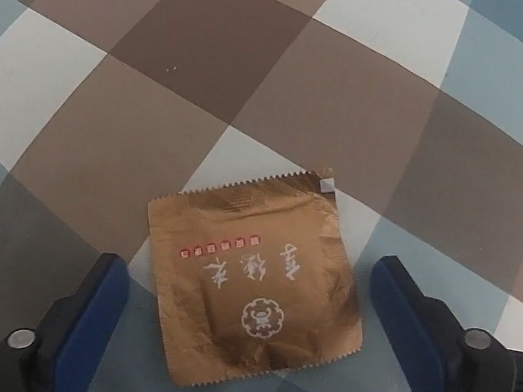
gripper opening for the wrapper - 2.5 inches.
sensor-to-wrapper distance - 4.4 inches.
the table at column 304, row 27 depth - 6.1 inches.
